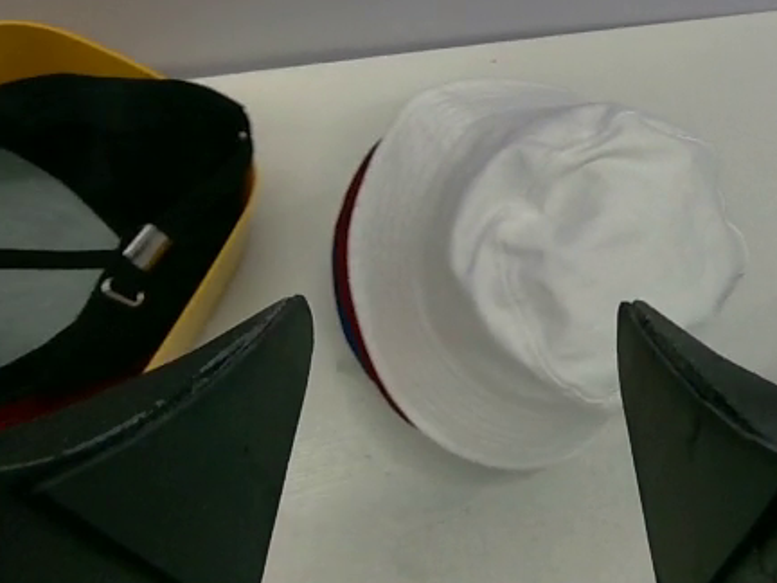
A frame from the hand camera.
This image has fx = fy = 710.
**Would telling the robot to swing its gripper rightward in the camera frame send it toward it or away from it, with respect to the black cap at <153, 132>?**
Away from it

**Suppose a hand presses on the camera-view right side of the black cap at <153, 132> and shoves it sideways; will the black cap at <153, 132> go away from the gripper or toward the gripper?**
Away from the gripper

